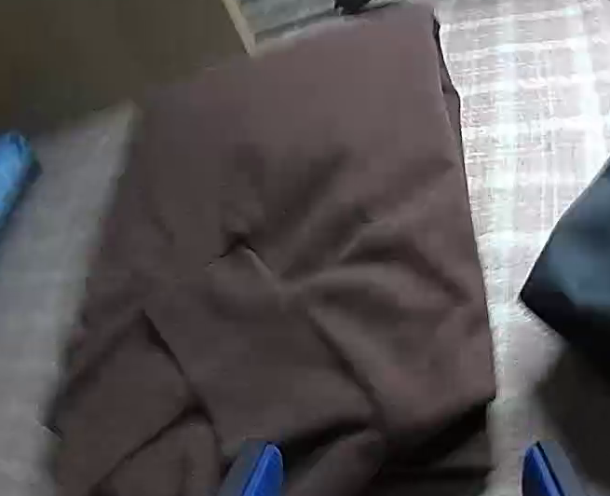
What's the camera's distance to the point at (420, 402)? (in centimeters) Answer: 18.9
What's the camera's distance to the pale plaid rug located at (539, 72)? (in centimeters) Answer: 33.1
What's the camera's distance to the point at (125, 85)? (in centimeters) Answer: 55.1
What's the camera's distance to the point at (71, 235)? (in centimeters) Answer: 46.4
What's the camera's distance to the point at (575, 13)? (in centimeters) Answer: 35.2
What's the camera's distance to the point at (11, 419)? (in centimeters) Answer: 35.5
